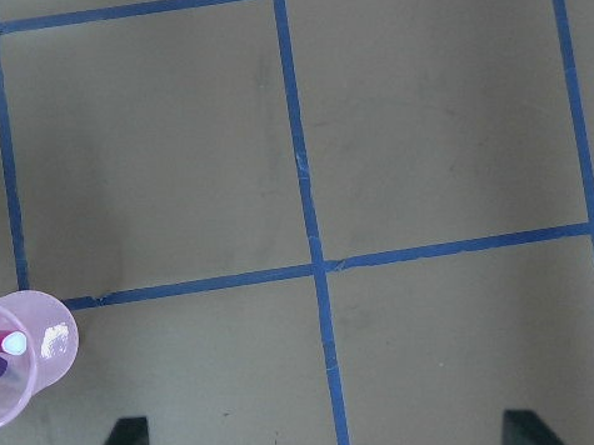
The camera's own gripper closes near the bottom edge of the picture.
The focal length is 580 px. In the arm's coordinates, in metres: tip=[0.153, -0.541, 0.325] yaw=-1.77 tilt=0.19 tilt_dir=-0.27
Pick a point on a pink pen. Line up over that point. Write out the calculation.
Pink pen: pixel (5, 341)
Going straight down, the gripper lands at: (290, 319)
Offset right in the image ≈ -0.186 m
Offset up in the image ≈ -0.001 m
Image right, in the arm's axes = (cos(yaw), sin(yaw)) = (cos(-1.77), sin(-1.77)) = (-0.198, -0.980)
Image up, in the arm's axes = (-sin(yaw), cos(yaw)) = (0.980, -0.198)
Move = offset right · image right + offset up · image up = -0.186 · (-0.198, -0.980) + (-0.001) · (0.980, -0.198) = (0.036, 0.182) m
Target = tip + move = (0.153, -0.541) + (0.036, 0.182) = (0.189, -0.359) m
Length of the move = √(0.036² + 0.182²) = 0.186 m
Already lined up (within 0.02 m)? 0.186 ≥ 0.02, so no
